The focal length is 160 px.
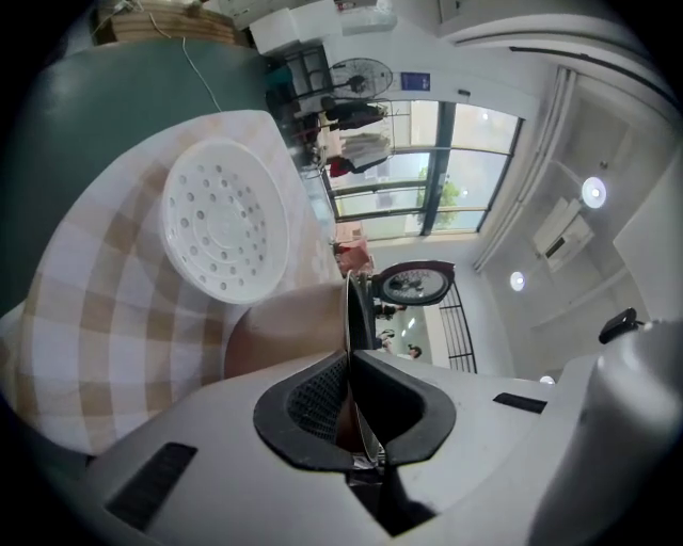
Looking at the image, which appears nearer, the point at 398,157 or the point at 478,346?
the point at 398,157

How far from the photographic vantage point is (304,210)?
48.6 cm

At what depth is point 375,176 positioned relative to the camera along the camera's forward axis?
314.2cm

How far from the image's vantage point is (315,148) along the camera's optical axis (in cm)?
224.1

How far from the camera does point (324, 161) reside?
8.110 ft

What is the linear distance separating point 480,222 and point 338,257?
4.407 metres

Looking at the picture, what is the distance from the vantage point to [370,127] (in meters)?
2.187

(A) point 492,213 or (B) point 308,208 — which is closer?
(B) point 308,208

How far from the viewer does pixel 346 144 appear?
2298mm

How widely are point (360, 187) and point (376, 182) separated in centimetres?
36.6

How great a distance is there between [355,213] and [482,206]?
11.515 feet

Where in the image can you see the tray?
(225, 225)

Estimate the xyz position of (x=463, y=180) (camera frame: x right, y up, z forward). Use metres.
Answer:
(2.678, 2.102, 2.958)

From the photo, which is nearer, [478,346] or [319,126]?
[319,126]

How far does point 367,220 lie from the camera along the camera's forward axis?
4.183 m

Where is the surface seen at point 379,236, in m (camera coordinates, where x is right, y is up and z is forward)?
(0.955, 1.058, 4.670)

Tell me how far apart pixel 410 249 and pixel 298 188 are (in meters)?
4.716

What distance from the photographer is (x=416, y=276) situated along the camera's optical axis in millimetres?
514
